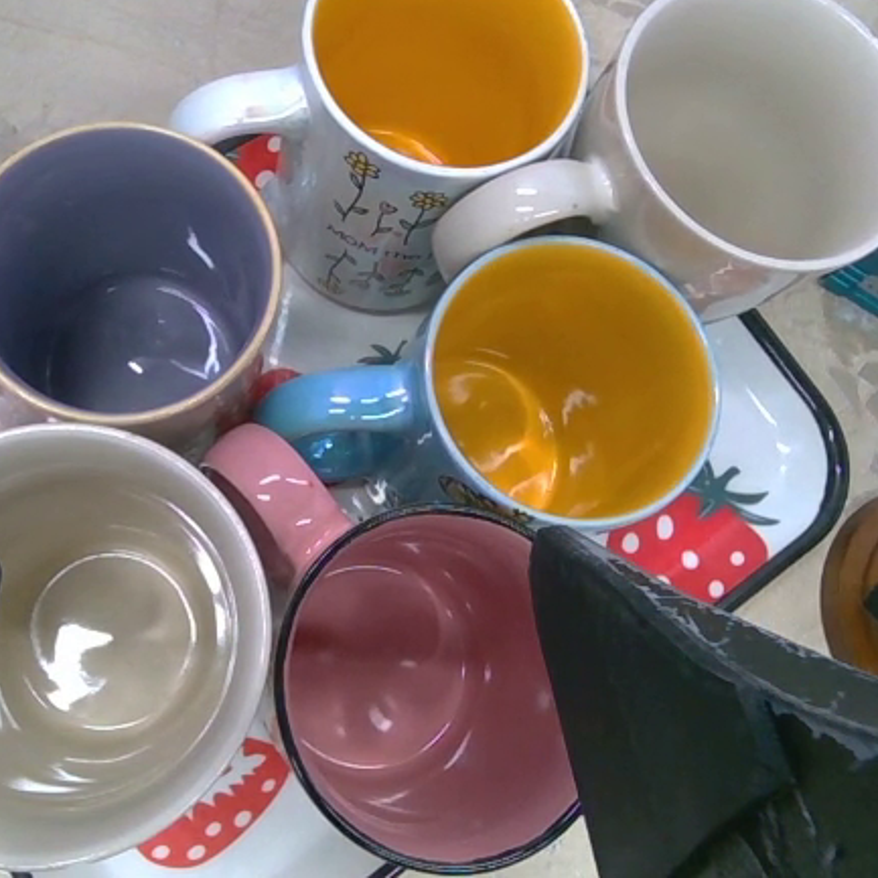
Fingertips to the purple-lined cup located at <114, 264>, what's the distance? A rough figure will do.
19 cm
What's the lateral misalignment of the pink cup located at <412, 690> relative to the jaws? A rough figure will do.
right: 4 cm
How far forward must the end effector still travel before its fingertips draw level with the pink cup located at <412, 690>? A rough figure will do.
5 cm
